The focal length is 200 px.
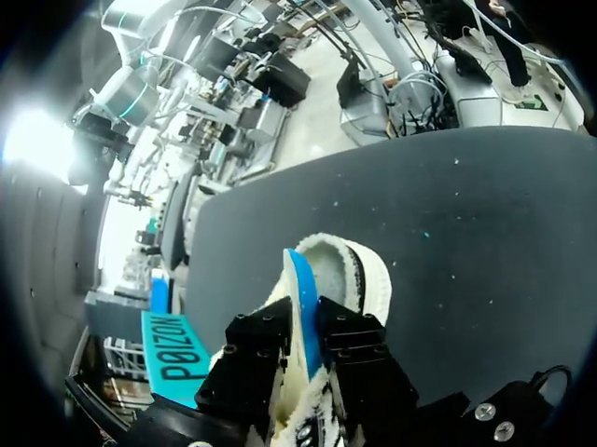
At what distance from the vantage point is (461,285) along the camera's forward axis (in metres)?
0.102

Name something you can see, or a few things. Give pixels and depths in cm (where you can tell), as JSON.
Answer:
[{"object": "blue insole", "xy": [300, 278]}, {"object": "shoe", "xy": [359, 270], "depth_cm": 11.5}]

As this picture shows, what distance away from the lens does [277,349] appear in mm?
67

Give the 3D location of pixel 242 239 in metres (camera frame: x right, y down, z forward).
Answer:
(-0.107, 0.019, 0.326)

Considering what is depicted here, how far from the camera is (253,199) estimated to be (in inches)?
13.10

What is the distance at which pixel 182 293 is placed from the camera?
1.097 metres

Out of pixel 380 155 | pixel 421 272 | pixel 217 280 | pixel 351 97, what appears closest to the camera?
pixel 421 272

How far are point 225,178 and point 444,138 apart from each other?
2.811 metres

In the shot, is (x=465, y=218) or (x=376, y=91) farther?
(x=376, y=91)

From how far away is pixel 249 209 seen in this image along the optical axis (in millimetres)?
335

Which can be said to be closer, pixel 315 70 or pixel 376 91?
pixel 376 91

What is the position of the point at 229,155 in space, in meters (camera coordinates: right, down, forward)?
(-1.136, -1.132, 2.715)

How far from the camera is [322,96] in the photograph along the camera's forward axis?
1552 millimetres

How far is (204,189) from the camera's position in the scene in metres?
1.186

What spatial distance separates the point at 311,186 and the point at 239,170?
2.212m

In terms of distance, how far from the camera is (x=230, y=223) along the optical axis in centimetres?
37.7

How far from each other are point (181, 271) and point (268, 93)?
1847 mm

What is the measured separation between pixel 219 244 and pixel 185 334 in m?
0.279
